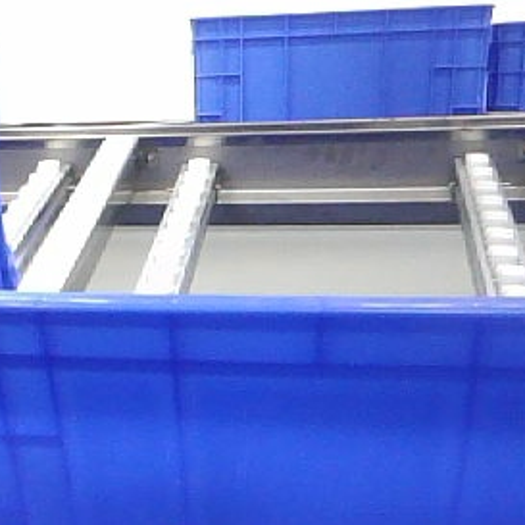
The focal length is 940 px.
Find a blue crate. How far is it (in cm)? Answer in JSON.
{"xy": [374, 62], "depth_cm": 138.4}
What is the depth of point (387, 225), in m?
1.076
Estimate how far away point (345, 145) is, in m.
1.073
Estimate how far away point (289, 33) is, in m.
1.395
